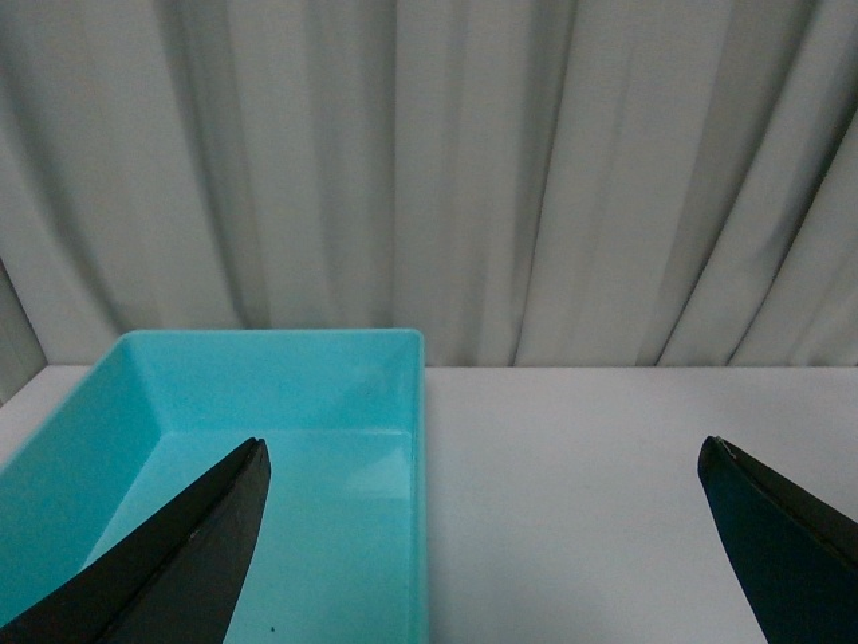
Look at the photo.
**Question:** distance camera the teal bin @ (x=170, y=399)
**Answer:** 456 millimeters

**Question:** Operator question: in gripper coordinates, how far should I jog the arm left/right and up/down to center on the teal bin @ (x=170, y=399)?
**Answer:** 229 millimeters to the left / 210 millimeters down

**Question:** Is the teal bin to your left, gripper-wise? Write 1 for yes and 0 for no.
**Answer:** 1

